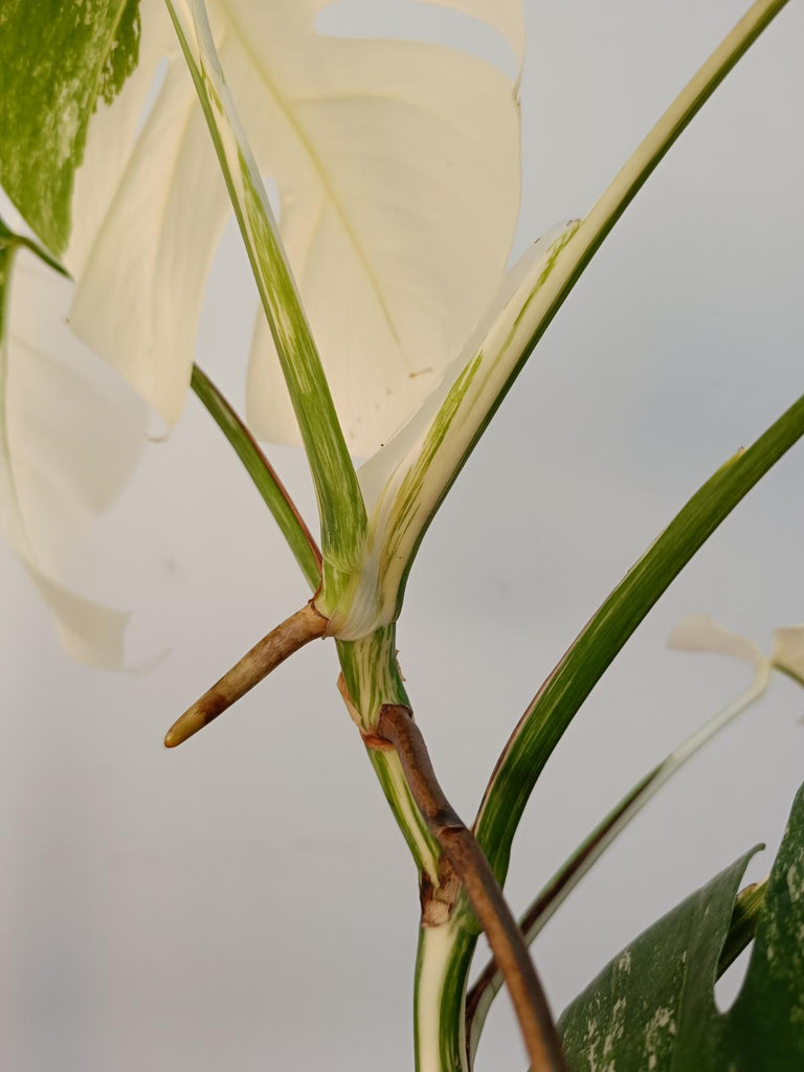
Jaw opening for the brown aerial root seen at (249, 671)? 0.007 m
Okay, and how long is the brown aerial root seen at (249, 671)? 0.049 m
